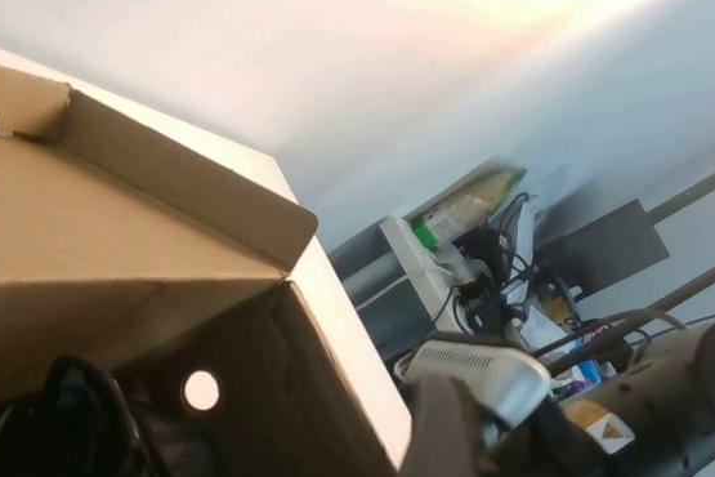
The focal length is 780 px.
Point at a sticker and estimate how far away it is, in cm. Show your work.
Pixel: (602, 424)
Edges: (576, 402), (624, 445)
Size in pixels = sqrt((624 - 576)^2 + (445 - 402)^2) = 64 px
Real size ≈ 2.9 cm
Depth = focal length * real size / size in pixels = 780 * 2.9 / 64 = 35.3 cm
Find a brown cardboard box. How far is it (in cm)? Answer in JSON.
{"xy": [84, 236], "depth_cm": 36.0}
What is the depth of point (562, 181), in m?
1.792
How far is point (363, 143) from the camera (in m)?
1.122
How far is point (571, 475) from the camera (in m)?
0.324
